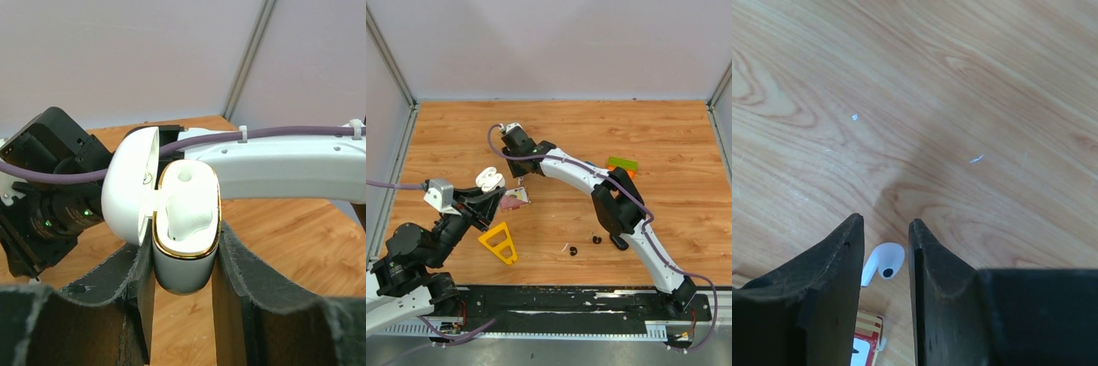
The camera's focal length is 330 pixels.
Is the white earbud @ <883, 263> less than 2 inches from where the fingers end? Answer in JSON. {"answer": true}
